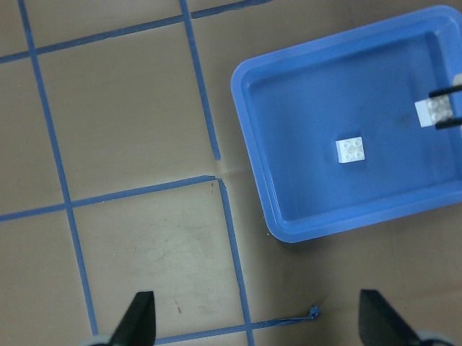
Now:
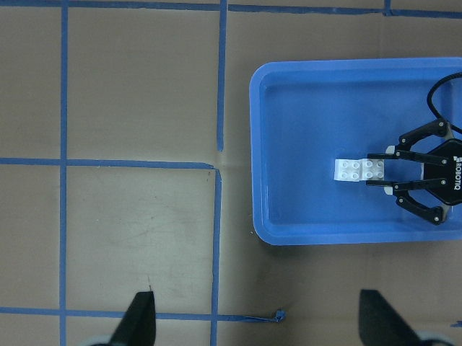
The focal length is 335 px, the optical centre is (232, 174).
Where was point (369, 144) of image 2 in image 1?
[367, 118]
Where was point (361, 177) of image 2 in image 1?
[366, 154]
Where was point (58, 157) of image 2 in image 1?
[62, 201]
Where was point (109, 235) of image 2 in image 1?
[128, 266]
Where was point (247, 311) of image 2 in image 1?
[281, 313]
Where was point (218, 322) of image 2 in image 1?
[253, 331]
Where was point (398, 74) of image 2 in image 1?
[381, 40]
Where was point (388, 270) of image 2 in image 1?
[417, 243]
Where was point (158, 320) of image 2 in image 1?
[194, 340]
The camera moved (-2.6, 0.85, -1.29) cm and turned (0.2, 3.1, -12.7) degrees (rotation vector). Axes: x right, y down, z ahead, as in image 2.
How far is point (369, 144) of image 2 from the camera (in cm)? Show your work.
Same point in image 1: (367, 118)
Lens distortion: small
With the camera's turn undone = (367, 118) rotated by (-0.2, -3.1, 12.7) degrees = (355, 149)
Disparity in x = 355 − 369 = -14 px
Pixels from centre = 355 − 232 = 123 px
Depth = (focal length × move right − pixels from centre × move ahead) / disparity = (335 × (-2.6) − 123 × (-1.29)) / (-14) = (-871 − (-158.67)) / (-14) = -712.33 / (-14) = 50.9 cm
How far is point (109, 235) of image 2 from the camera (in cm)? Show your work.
Same point in image 1: (128, 266)
Lens distortion: small
With the camera's turn undone = (128, 266) rotated by (-0.2, -3.1, 12.7) degrees = (89, 241)
Disparity in x = 89 − 109 = -20 px
Pixels from centre = 89 − 232 = -143 px
Depth = (focal length × move right − pixels from centre × move ahead) / disparity = (335 × (-2.6) − (-143) × (-1.29)) / (-20) = (-871 − 184.47) / (-20) = -1055.47 / (-20) = 52.8 cm
